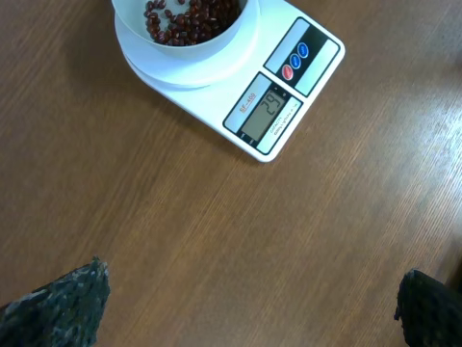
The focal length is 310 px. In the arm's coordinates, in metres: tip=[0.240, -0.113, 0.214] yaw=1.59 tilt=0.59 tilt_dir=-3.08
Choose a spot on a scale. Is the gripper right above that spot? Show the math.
Scale: pixel (248, 90)
Going straight down, the gripper lands at: (263, 237)
Gap right in the image ≈ -0.016 m
Gap up in the image ≈ 0.146 m
Image right, in the arm's axes = (cos(yaw), sin(yaw)) = (cos(1.59), sin(1.59)) = (-0.019, 1.000)
Image up, in the arm's axes = (-sin(yaw), cos(yaw)) = (-1.000, -0.019)
Move = gap right * image right + gap up * image up = -0.016 * (-0.019, 1.000) + 0.146 * (-1.000, -0.019) = (-0.146, -0.019) m
Goal = tip + move = (0.240, -0.113) + (-0.146, -0.019) = (0.094, -0.132) m
Length of the move = sqrt((-0.146)^2 + (-0.019)^2) = 0.147 m
Lined up (within 0.02 m)? 0.147 >= 0.02, so no
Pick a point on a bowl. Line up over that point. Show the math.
Bowl: pixel (201, 53)
Going straight down, the gripper lands at: (263, 237)
Gap right in the image ≈ -0.056 m
Gap up in the image ≈ 0.163 m
Image right, in the arm's axes = (cos(yaw), sin(yaw)) = (cos(1.59), sin(1.59)) = (-0.019, 1.000)
Image up, in the arm's axes = (-sin(yaw), cos(yaw)) = (-1.000, -0.019)
Move = gap right * image right + gap up * image up = -0.056 * (-0.019, 1.000) + 0.163 * (-1.000, -0.019) = (-0.162, -0.059) m
Goal = tip + move = (0.240, -0.113) + (-0.162, -0.059) = (0.078, -0.172) m
Length of the move = sqrt((-0.162)^2 + (-0.059)^2) = 0.172 m
Already lined up (within 0.02 m)? 0.172 >= 0.02, so no
